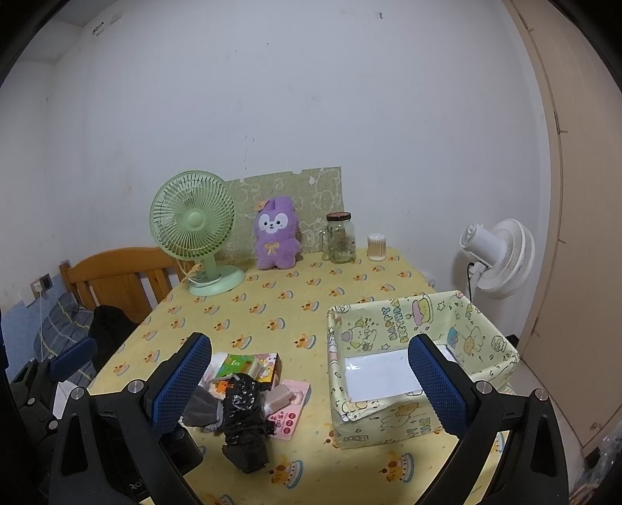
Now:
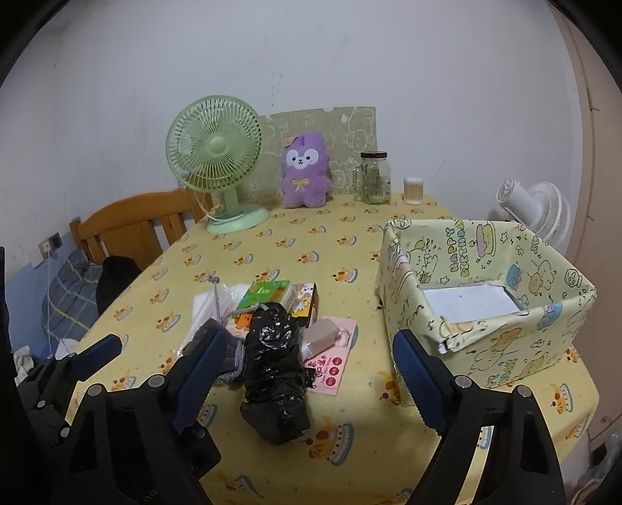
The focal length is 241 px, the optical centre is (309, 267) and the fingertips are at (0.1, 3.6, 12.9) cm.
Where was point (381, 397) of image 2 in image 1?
[325, 442]
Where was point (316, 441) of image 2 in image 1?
[276, 471]
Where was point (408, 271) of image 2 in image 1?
[332, 359]
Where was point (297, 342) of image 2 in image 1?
[259, 404]
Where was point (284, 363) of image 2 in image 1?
[250, 419]
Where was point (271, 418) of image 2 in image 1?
[242, 455]
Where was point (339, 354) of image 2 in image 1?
[294, 410]
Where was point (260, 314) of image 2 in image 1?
[233, 383]
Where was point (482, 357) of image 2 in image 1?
[389, 420]
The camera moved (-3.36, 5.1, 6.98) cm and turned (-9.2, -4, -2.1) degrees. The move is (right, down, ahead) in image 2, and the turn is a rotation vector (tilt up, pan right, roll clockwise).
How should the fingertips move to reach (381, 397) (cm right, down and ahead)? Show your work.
Match in image 1: (325, 442)
Lens distortion: too large to triangulate
Depth ≈ 17.4 cm
Right of the camera ≈ 6.1 cm
Down from the camera ≈ 10.9 cm
From the fingertips = (right, down, depth) - fingertips = (6.1, 10.9, 17.4) - (0.1, 3.6, 12.9) = (6.0, 7.3, 4.5) cm
Between the fingers? no
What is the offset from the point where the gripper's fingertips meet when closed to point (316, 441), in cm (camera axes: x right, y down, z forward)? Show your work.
Match in image 1: (276, 471)
Lens distortion: too large to triangulate
Depth ≈ 14.7 cm
Right of the camera ≈ 0.5 cm
Down from the camera ≈ 13.1 cm
From the fingertips = (right, down, depth) - fingertips = (0.5, 13.1, 14.7) - (0.1, 3.6, 12.9) = (0.4, 9.5, 1.8) cm
Between the fingers? no
